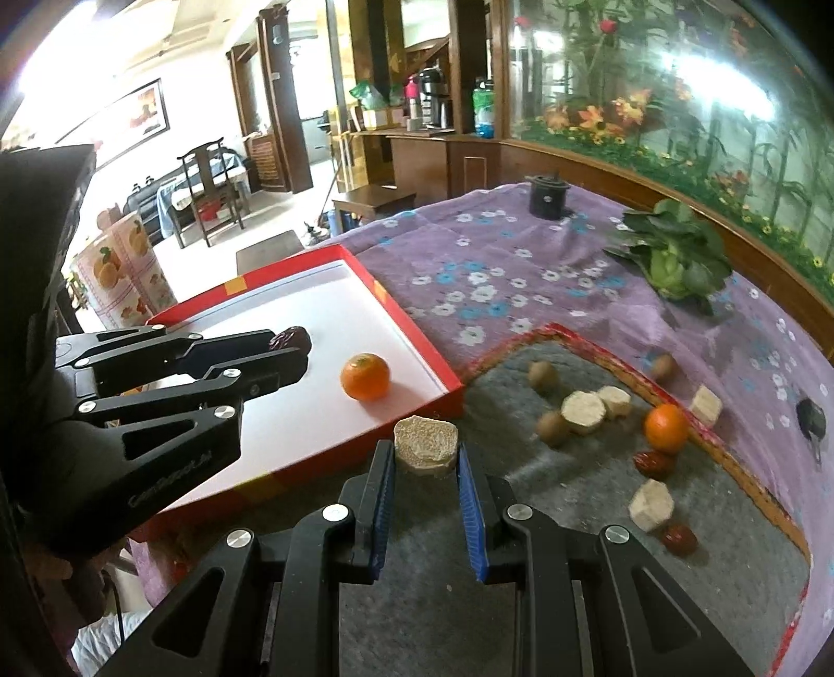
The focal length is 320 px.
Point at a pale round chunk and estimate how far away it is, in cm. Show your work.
Location: (424, 442)
Opposite edges: (394, 443), (456, 447)
Apparent size = sqrt((456 - 394)**2 + (447 - 443)**2) = 62 px
Real size ~ 2.3 cm
Distance = focal length * real size / apparent size = 320 * 2.3 / 62 = 11.9 cm
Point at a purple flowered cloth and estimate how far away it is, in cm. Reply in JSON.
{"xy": [479, 271], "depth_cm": 34.7}
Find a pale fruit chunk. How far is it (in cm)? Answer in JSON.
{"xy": [583, 410], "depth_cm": 19.5}
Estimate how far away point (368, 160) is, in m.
1.832
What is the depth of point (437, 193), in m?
1.472
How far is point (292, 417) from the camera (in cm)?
21.7
